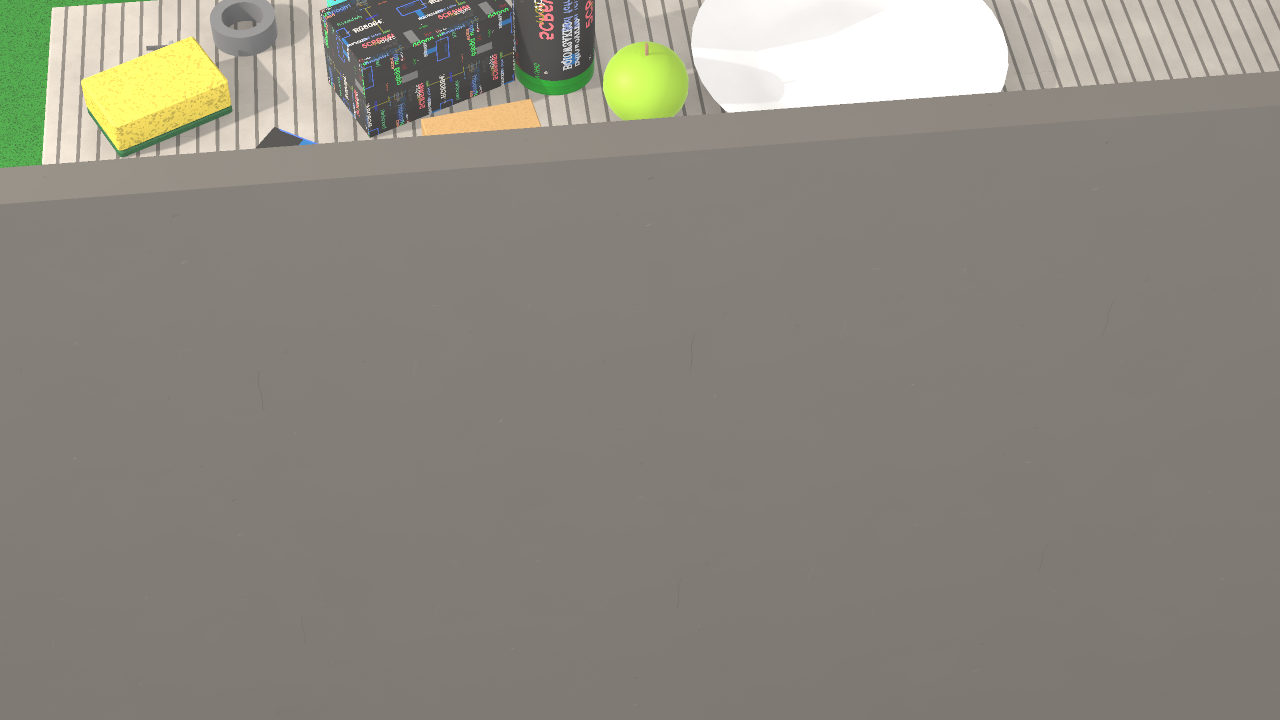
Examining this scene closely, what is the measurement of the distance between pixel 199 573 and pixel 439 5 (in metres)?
0.67

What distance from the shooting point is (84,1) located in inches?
123.35

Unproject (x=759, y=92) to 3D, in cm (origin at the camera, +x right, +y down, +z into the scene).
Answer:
(9.0, -20.1, 166.9)

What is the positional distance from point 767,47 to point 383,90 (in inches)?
11.89

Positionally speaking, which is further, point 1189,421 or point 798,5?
point 798,5

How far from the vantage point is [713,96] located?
1.65 m

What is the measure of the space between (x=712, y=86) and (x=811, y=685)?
0.58 metres

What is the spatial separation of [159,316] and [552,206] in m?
0.17

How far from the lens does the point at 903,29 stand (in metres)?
1.72

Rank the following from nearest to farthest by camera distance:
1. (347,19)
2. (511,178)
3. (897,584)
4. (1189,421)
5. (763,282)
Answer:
(511,178) → (763,282) → (1189,421) → (897,584) → (347,19)

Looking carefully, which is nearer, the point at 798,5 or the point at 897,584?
the point at 897,584

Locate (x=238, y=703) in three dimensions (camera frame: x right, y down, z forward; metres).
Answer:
(-0.209, 0.178, 1.155)

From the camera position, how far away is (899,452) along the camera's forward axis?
1.06 meters

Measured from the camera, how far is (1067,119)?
35.46 inches

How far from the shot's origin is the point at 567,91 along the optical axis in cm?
167.2

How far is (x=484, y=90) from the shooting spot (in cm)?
167.1

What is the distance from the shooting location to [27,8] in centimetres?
312.1
